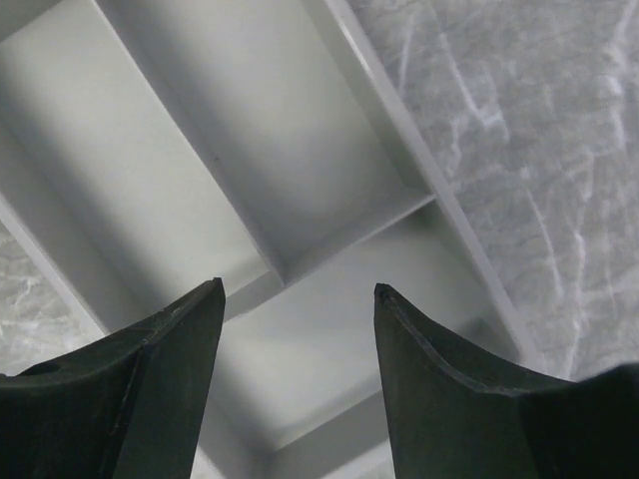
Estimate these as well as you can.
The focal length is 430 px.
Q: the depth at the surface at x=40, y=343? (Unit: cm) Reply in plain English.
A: That's 19.6 centimetres.
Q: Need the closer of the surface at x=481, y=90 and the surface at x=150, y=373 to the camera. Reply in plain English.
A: Going with the surface at x=150, y=373.
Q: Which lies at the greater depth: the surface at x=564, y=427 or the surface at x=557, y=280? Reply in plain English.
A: It's the surface at x=557, y=280.
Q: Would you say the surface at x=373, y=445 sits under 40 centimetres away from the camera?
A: yes
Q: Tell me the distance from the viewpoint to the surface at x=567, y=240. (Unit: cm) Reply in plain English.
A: It's 20.6 centimetres away.
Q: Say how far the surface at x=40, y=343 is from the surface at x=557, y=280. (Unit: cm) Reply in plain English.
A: Close to 24.6 centimetres.
